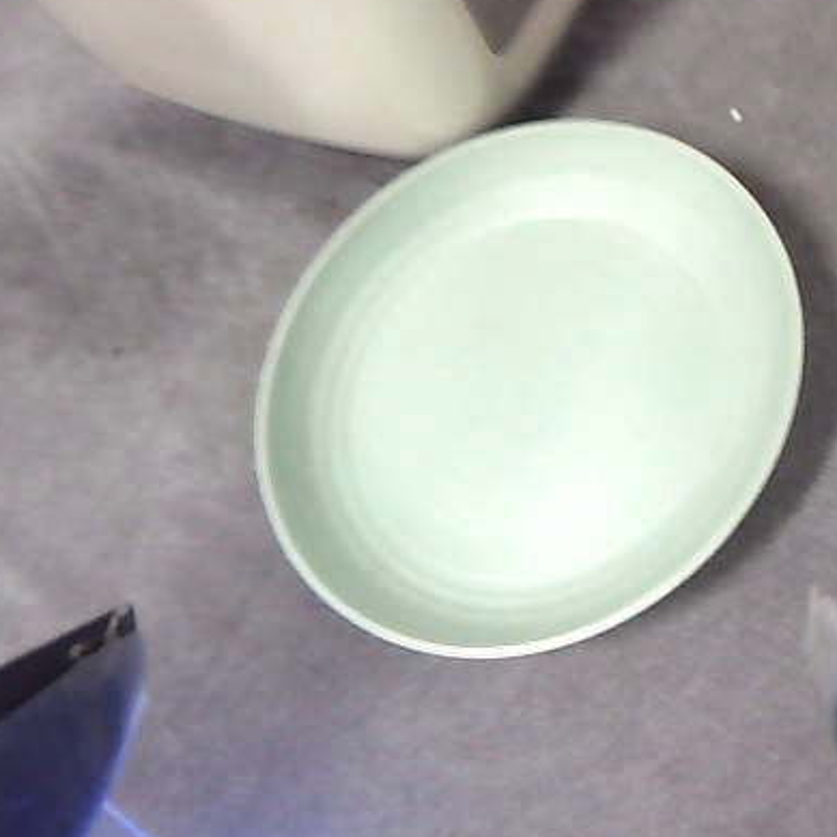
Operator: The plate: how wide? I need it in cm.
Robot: Approximately 19.5 cm.
